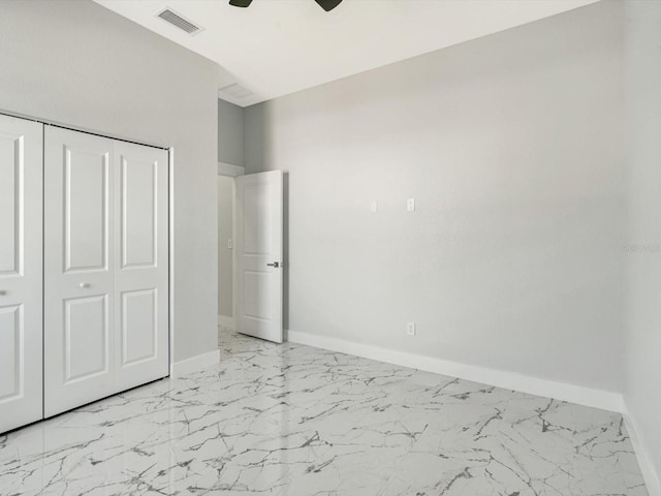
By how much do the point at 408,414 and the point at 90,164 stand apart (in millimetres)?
2865

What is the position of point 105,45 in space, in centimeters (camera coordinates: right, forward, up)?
(-165, 271, 148)

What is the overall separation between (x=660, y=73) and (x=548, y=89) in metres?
1.30

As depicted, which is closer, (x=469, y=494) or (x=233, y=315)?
(x=469, y=494)

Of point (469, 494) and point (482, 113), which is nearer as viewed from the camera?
point (469, 494)

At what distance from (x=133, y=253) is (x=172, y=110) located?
1.27m

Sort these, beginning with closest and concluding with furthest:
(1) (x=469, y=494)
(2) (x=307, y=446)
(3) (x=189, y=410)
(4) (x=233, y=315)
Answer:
(1) (x=469, y=494), (2) (x=307, y=446), (3) (x=189, y=410), (4) (x=233, y=315)

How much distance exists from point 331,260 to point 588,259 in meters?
2.30

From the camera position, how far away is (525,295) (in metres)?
2.92

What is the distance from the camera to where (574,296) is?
8.96 ft

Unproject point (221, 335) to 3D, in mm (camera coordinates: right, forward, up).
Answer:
(-1395, 4715, -1117)

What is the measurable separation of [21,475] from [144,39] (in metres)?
3.02

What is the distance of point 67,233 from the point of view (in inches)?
100.0

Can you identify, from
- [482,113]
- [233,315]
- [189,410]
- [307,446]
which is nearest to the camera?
[307,446]

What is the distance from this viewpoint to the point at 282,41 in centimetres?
316

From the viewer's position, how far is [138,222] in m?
2.97

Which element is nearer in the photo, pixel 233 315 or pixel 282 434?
pixel 282 434

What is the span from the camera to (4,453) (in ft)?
6.75

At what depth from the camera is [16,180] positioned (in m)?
2.28

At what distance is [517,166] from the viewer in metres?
2.94

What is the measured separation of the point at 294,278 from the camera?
4320mm

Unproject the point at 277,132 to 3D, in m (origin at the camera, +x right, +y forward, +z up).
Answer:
(-0.64, 4.41, 1.38)

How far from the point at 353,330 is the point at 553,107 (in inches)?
104
